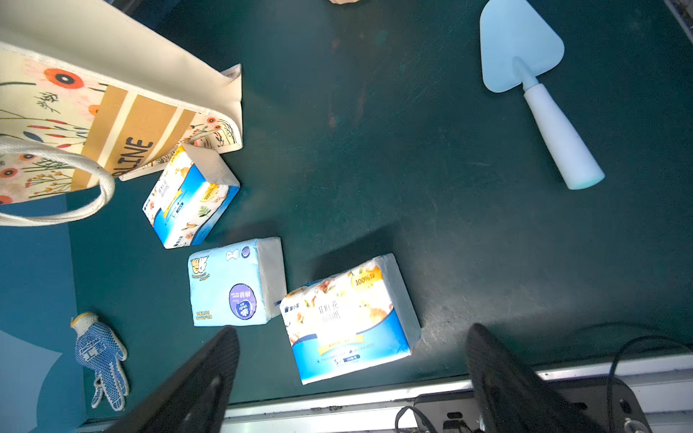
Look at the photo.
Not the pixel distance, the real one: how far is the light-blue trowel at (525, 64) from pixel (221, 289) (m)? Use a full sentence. Taking depth into account, the light-blue trowel at (525, 64) and pixel (221, 289) are 0.444 meters apart.
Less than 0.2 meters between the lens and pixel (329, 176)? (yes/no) No.
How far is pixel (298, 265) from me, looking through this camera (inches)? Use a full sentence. Pixel (298, 265) sits 14.2 inches from the camera.
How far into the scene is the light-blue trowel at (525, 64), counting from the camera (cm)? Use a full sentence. Seen from the camera, the light-blue trowel at (525, 64) lies at a depth of 25.3 centimeters.
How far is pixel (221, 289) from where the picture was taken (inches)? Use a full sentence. Along the camera's viewing axis, pixel (221, 289) is 13.2 inches out.
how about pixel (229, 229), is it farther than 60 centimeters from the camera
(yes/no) No.
